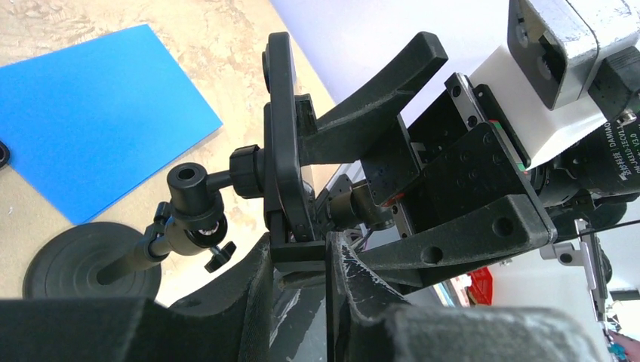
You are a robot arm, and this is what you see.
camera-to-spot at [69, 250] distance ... 30.1 centimeters
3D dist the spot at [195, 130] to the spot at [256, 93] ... 16.4 centimeters
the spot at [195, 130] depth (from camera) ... 44.6 centimeters
